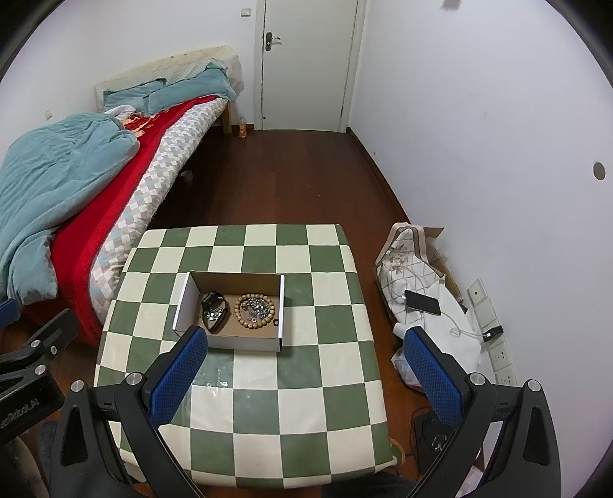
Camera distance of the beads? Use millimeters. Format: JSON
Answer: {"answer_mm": 441}
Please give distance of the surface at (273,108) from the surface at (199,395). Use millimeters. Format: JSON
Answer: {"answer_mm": 2362}
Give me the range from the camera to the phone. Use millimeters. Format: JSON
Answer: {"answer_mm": 767}
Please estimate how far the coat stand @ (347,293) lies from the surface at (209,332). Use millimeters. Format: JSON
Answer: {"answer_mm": null}
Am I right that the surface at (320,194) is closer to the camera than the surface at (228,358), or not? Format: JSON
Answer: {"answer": false}
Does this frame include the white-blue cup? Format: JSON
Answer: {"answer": false}
